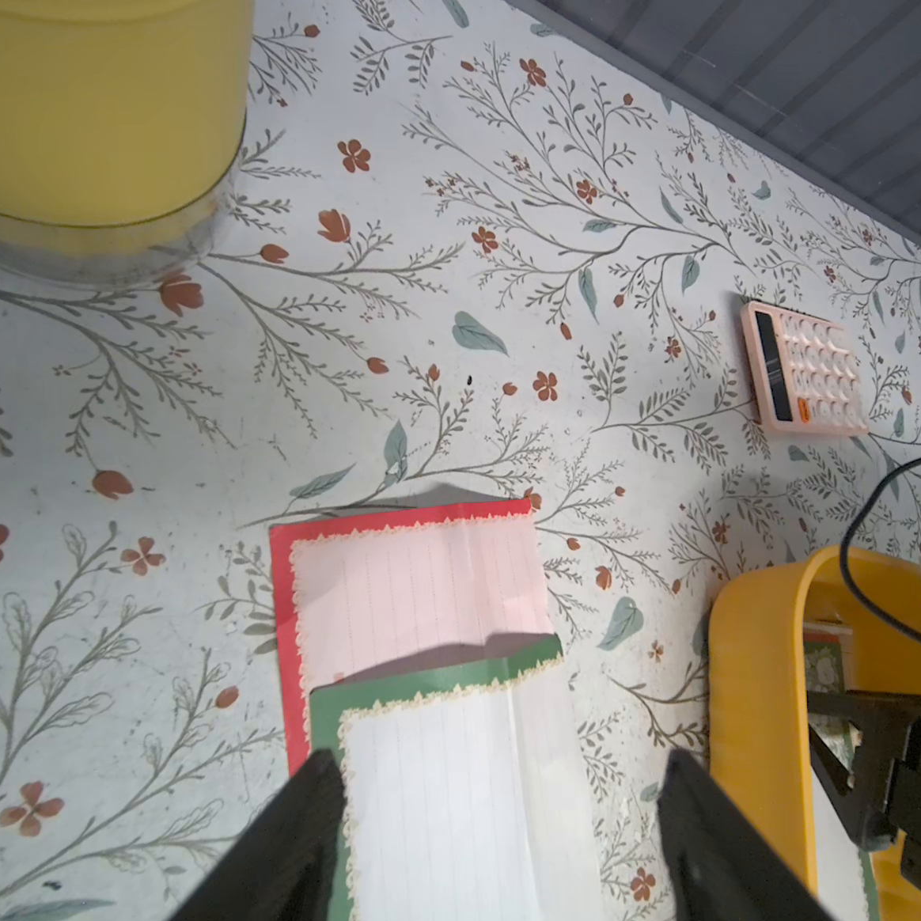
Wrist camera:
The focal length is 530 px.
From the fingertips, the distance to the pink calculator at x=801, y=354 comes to 38.0 cm.
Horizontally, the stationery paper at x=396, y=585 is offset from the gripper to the left.
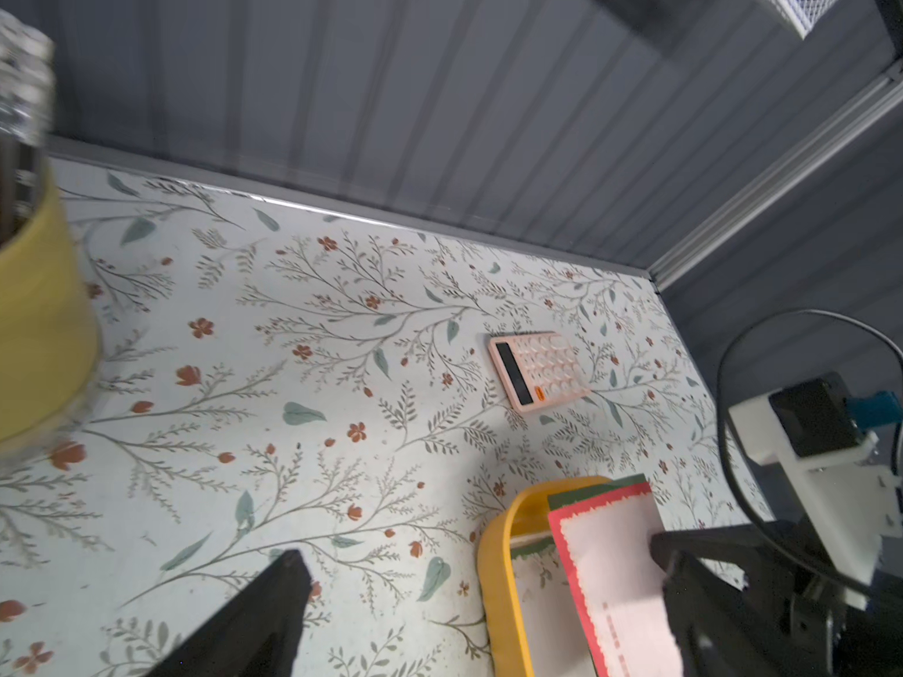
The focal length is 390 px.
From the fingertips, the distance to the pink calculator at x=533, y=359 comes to 37.0 cm.
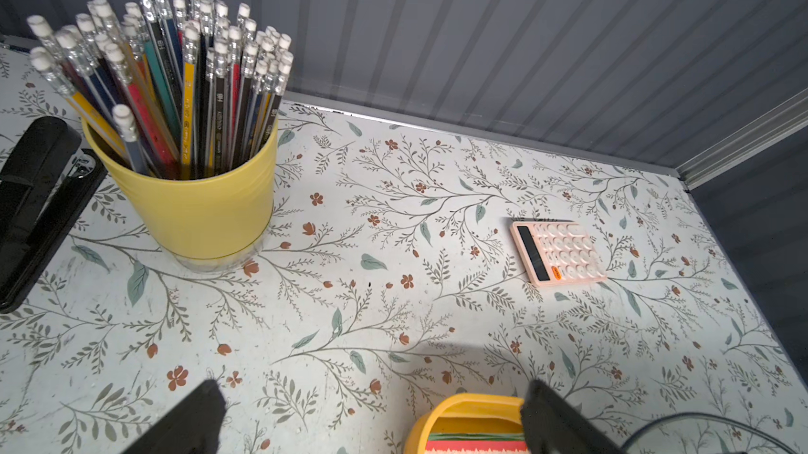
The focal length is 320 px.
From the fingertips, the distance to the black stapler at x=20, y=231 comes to 32.7 cm.
